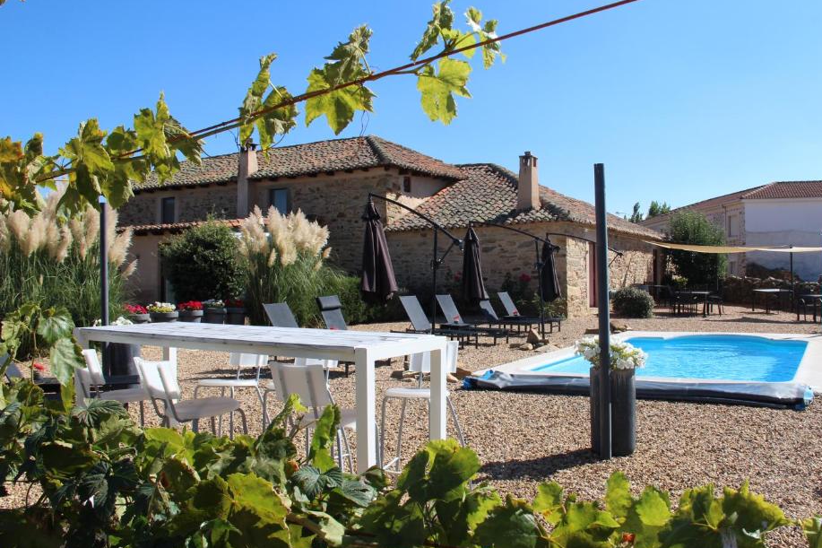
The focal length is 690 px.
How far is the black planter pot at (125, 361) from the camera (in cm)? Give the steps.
Edges: (123, 343), (123, 376)
Actual size ≈ 27.8 cm
Apparent size = 376 - 343 = 33 px
Distance from the camera = focal length · actual size / apparent size = 690 · 27.8 / 33 = 581.3 cm
